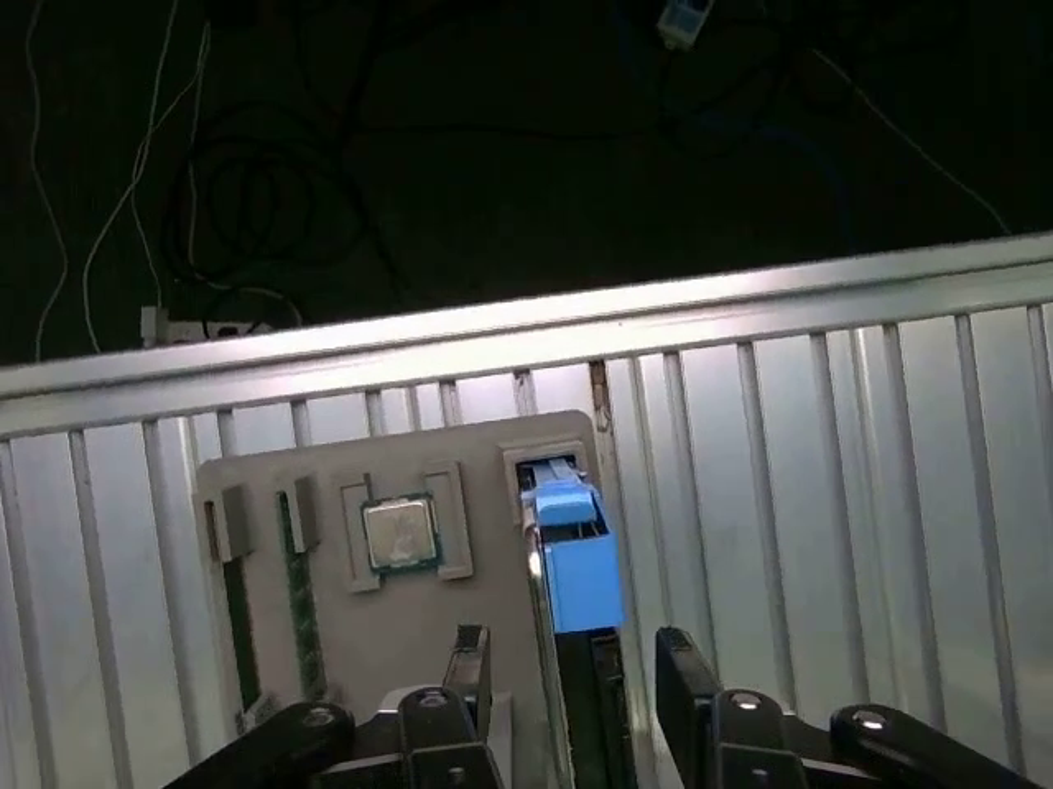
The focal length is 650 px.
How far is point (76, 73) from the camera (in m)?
1.184
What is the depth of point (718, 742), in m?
0.096
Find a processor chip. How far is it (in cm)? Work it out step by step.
Position in the image: (400, 530)
Edges: (395, 500), (404, 569)
Apparent size = sqrt((404 - 395)^2 + (569 - 500)^2) = 70 px
True size ≈ 3.5 cm
Depth = focal length * true size / apparent size = 650 * 3.5 / 70 = 32.5 cm
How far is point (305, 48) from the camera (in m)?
1.174
